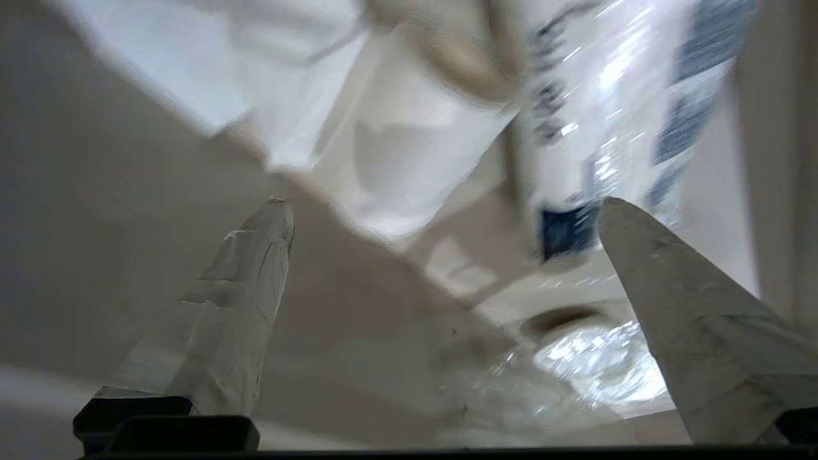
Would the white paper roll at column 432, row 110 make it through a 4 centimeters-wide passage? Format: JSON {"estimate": false}
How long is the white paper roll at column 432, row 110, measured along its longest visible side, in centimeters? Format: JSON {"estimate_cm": 11.0}
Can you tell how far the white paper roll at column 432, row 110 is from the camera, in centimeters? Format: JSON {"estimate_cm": 17.6}
